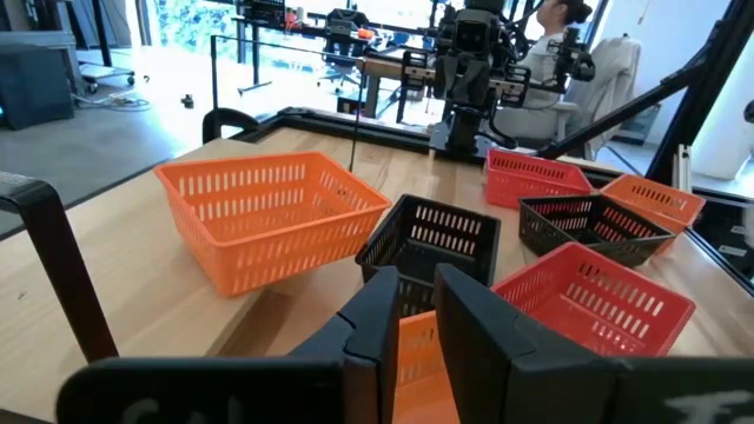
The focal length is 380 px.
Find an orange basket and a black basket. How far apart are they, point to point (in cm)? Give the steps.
Orange basket: at (299, 193), depth: about 44.4 cm
Black basket: at (587, 219), depth: about 55.8 cm
Offset in the image plane: about 40.0 cm
Depth offset = 55.8 - 44.4 = 11.4 cm
Total distance = sqrt(offset in the image plane^2 + depth offset^2) = sqrt(40.0^2 + 11.4^2) = 41.6 cm
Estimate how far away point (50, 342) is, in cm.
24.6
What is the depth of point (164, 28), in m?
4.367
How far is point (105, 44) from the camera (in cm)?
443.0
